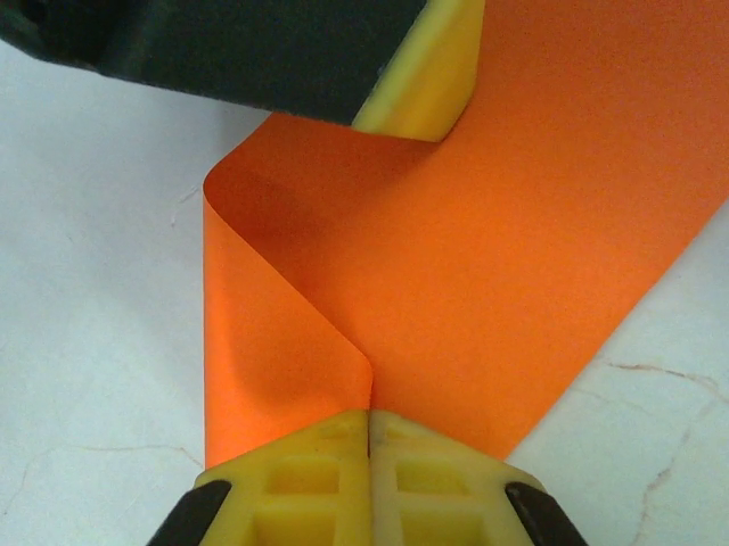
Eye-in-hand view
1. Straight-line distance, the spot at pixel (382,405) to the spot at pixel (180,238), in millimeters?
roughly 77 millimeters
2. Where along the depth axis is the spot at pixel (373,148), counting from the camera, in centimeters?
roughly 10.9 centimeters
